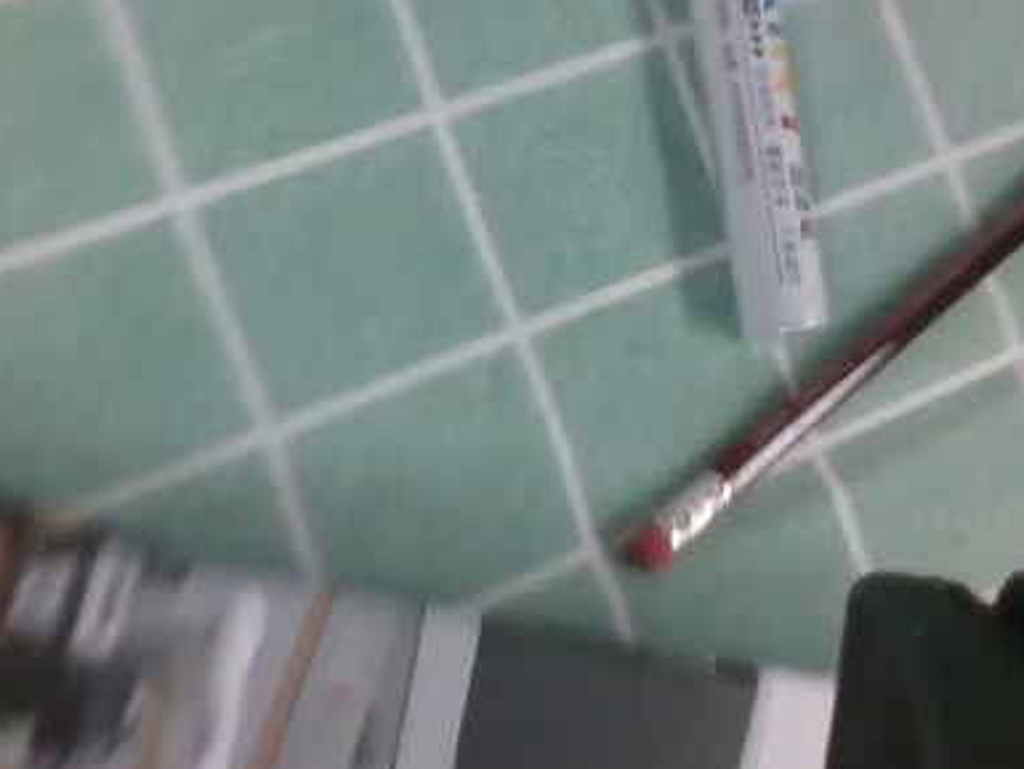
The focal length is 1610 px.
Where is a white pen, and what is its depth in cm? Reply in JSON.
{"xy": [738, 43], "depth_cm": 28.3}
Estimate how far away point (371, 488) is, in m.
0.264
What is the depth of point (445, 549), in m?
0.266
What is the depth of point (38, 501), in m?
0.248
